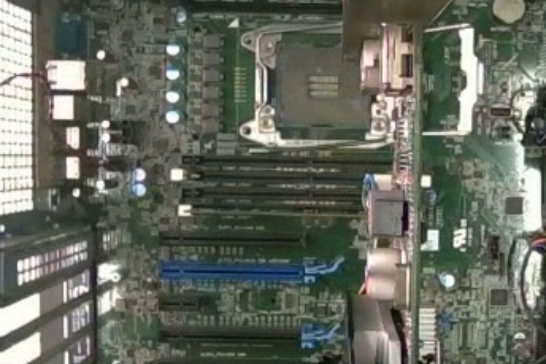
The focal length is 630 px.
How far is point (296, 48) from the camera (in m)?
0.39
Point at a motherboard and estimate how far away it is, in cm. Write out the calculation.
Location: (240, 143)
Endpoints: (73, 192), (537, 192)
Size in pixels = 537 - 73 = 464 px
Real size ≈ 28.8 cm
Distance = focal length × real size / size in pixels = 630 × 28.8 / 464 = 39.1 cm
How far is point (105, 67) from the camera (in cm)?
38.8
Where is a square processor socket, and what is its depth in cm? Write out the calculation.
Location: (316, 85)
Endpoints: (321, 125), (323, 46)
Size in pixels = √((323 - 321)² + (125 - 46)²) = 79 px
Real size ≈ 4.9 cm
Distance = focal length × real size / size in pixels = 630 × 4.9 / 79 = 39.1 cm
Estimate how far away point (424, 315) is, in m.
0.39
